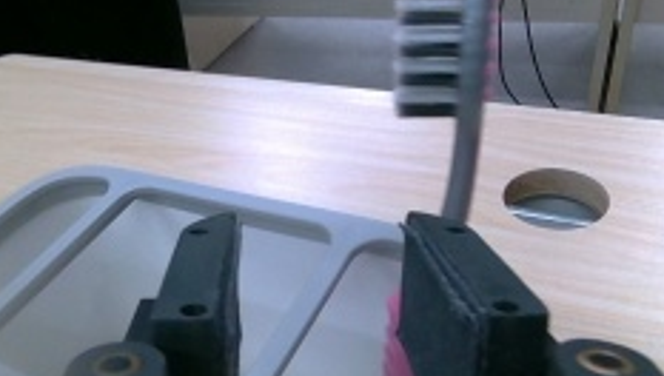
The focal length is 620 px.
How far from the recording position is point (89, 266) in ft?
0.591

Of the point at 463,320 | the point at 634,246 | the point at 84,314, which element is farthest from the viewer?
the point at 634,246

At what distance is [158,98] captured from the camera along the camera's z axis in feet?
1.593

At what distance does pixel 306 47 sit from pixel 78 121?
5.391 ft

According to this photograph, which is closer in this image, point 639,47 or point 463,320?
point 463,320

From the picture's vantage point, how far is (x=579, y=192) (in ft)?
1.139

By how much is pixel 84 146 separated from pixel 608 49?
1291 mm

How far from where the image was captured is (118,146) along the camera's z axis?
434mm

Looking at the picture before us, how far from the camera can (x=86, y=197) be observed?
0.198m

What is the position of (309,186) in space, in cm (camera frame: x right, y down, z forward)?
(-1.4, -0.1, 36.7)

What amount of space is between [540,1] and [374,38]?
678 mm

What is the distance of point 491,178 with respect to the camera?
35.2 centimetres

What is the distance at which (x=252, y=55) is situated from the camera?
6.804ft

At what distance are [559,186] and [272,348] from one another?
264 mm

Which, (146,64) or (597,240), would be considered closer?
(597,240)

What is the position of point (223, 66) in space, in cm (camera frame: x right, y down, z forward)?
(-35.8, -39.6, 203.3)

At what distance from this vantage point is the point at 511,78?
1.614 meters

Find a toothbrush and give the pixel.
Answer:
(454,44)
